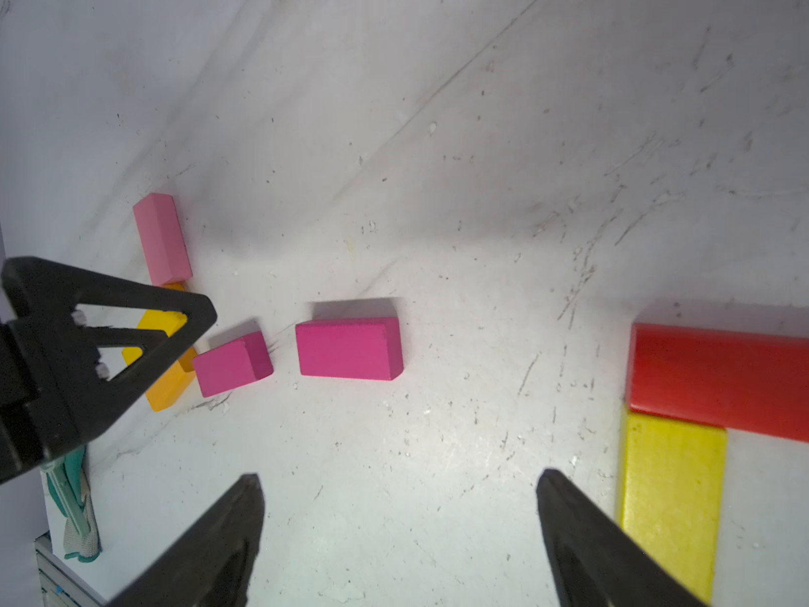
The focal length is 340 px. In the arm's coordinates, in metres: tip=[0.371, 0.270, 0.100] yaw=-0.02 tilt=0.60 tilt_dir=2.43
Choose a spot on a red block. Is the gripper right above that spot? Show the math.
Red block: pixel (795, 388)
Where the gripper would land: (477, 391)
Error right in the picture: about 0.104 m
Error up in the picture: about 0.023 m
Picture right, in the arm's axes = (cos(yaw), sin(yaw)) = (cos(-0.02), sin(-0.02)) = (1.000, -0.020)
Picture up, in the arm's axes = (-sin(yaw), cos(yaw)) = (0.020, 1.000)
Move = error right * picture right + error up * picture up = 0.104 * (1.000, -0.020) + 0.023 * (0.020, 1.000) = (0.104, 0.021) m
Goal = tip + move = (0.371, 0.270) + (0.104, 0.021) = (0.475, 0.291) m
Length of the move = sqrt(0.104^2 + 0.021^2) = 0.106 m
Lined up (within 0.02 m)? 0.106 >= 0.02, so no
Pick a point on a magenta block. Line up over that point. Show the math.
Magenta block: pixel (354, 348)
Where the gripper would land: (477, 391)
Error right in the picture: about -0.062 m
Error up in the picture: about 0.016 m
Picture right, in the arm's axes = (cos(yaw), sin(yaw)) = (cos(-0.02), sin(-0.02)) = (1.000, -0.020)
Picture up, in the arm's axes = (-sin(yaw), cos(yaw)) = (0.020, 1.000)
Move = error right * picture right + error up * picture up = -0.062 * (1.000, -0.020) + 0.016 * (0.020, 1.000) = (-0.062, 0.017) m
Goal = tip + move = (0.371, 0.270) + (-0.062, 0.017) = (0.309, 0.287) m
Length of the move = sqrt((-0.062)^2 + 0.017^2) = 0.064 m
Lined up to begin with (within 0.02 m)? 0.064 >= 0.02, so no
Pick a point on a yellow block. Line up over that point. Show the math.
Yellow block: pixel (671, 485)
Where the gripper would land: (477, 391)
Error right in the picture: about 0.075 m
Error up in the picture: about -0.016 m
Picture right, in the arm's axes = (cos(yaw), sin(yaw)) = (cos(-0.02), sin(-0.02)) = (1.000, -0.020)
Picture up, in the arm's axes = (-sin(yaw), cos(yaw)) = (0.020, 1.000)
Move = error right * picture right + error up * picture up = 0.075 * (1.000, -0.020) + (-0.016) * (0.020, 1.000) = (0.075, -0.018) m
Goal = tip + move = (0.371, 0.270) + (0.075, -0.018) = (0.446, 0.252) m
Length of the move = sqrt(0.075^2 + (-0.018)^2) = 0.077 m
Lined up to begin with (within 0.02 m)? 0.077 >= 0.02, so no
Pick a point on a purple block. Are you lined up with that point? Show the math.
Purple block: pixel (232, 365)
Where the gripper would land: (477, 391)
Error right in the picture: about -0.160 m
Error up in the picture: about -0.006 m (measured in the arm's xy plane; from this camera angle, the point appears above the landing spot)
Picture right, in the arm's axes = (cos(yaw), sin(yaw)) = (cos(-0.02), sin(-0.02)) = (1.000, -0.020)
Picture up, in the arm's axes = (-sin(yaw), cos(yaw)) = (0.020, 1.000)
Move = error right * picture right + error up * picture up = -0.160 * (1.000, -0.020) + (-0.006) * (0.020, 1.000) = (-0.160, -0.003) m
Goal = tip + move = (0.371, 0.270) + (-0.160, -0.003) = (0.211, 0.267) m
Length of the move = sqrt((-0.160)^2 + (-0.003)^2) = 0.160 m
Lined up (within 0.02 m)? 0.160 >= 0.02, so no
